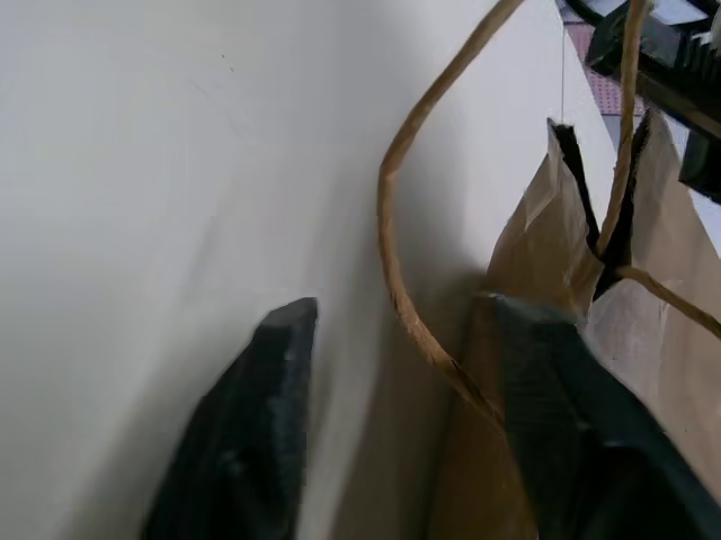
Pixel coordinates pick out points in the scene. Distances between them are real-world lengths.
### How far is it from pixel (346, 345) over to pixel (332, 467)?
1.5 inches

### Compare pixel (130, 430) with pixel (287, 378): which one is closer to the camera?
Pixel (287, 378)

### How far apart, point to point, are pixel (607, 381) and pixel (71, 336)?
3.9 inches

